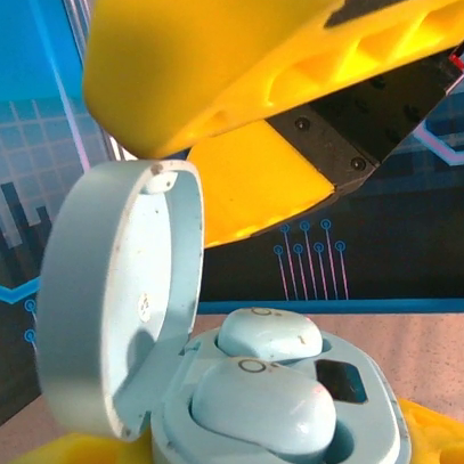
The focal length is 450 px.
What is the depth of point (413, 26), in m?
0.065
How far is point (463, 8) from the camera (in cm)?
6.7
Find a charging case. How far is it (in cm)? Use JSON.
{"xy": [122, 367], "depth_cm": 7.4}
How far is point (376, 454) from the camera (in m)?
0.061
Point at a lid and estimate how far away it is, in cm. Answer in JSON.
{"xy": [105, 259], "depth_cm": 5.4}
